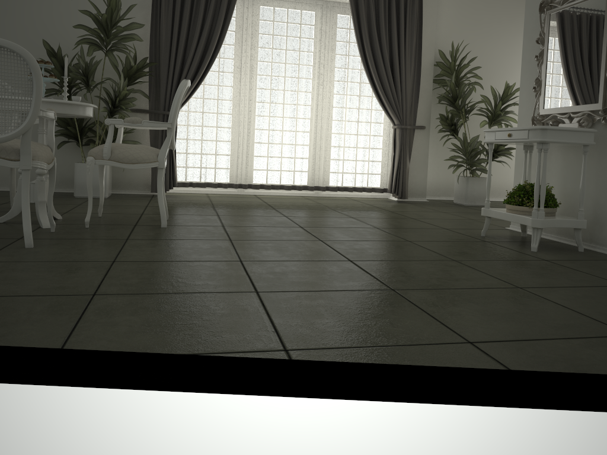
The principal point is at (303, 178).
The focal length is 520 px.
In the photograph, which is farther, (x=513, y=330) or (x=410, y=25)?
(x=410, y=25)

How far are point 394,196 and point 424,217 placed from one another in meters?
1.63

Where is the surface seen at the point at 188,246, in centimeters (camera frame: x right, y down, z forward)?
(-66, 39, 299)

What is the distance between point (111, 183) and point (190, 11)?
2115mm

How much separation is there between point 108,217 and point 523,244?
9.95 ft

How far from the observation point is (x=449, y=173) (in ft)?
23.7

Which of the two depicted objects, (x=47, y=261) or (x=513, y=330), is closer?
(x=513, y=330)

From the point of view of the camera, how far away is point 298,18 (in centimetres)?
627

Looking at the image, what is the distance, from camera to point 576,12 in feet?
12.1

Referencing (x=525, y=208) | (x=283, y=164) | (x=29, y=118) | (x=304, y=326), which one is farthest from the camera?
(x=283, y=164)

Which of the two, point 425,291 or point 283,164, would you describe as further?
point 283,164

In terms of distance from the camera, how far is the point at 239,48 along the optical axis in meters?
6.16

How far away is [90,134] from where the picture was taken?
589cm

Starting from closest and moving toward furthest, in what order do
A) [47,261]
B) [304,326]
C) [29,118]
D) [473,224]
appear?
1. [304,326]
2. [47,261]
3. [29,118]
4. [473,224]

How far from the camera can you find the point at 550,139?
3.30m

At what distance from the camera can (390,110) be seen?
634 centimetres

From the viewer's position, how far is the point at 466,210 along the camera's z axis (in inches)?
232

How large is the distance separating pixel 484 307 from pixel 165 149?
2420 mm

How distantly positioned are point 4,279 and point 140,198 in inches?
138

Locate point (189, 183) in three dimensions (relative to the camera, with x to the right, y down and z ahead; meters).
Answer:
(-1.34, 0.07, 6.15)

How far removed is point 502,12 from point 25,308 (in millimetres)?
7184

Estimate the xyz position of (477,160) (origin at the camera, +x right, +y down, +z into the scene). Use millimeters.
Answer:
(2113, -216, 6357)

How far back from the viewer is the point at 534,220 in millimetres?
3351
